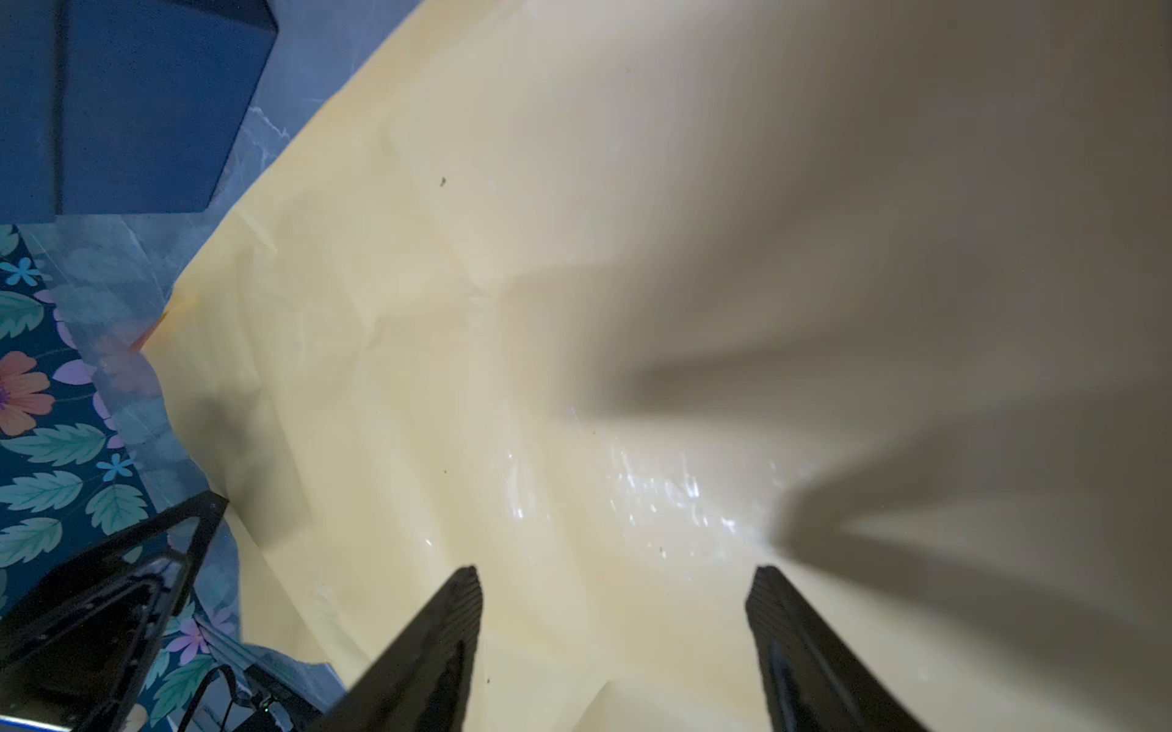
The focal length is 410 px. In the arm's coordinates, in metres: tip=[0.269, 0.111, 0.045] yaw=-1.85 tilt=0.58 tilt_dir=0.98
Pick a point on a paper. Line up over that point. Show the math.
Paper: pixel (644, 265)
Spot straight below the gripper: (664, 509)
Offset right in the image: about -0.007 m
Offset up in the image: about 0.066 m
Image right, in the arm's axes = (cos(yaw), sin(yaw)) = (cos(-1.85), sin(-1.85)) = (-0.276, -0.961)
Image up, in the arm's axes = (-sin(yaw), cos(yaw)) = (0.961, -0.276)
Move = offset right * image right + offset up * image up = -0.007 * (-0.276, -0.961) + 0.066 * (0.961, -0.276) = (0.065, -0.011) m
New position = tip + move = (0.269, 0.111) + (0.065, -0.011) = (0.334, 0.100) m
Length of the move = sqrt(0.065^2 + (-0.011)^2) = 0.066 m
Lined up already (within 0.02 m)? 0.066 >= 0.02, so no
